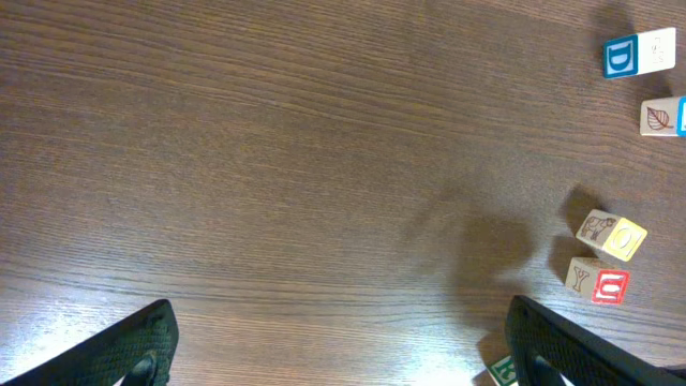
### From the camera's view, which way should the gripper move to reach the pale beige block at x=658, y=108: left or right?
Right.

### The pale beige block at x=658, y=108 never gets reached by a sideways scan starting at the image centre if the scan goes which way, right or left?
Left.

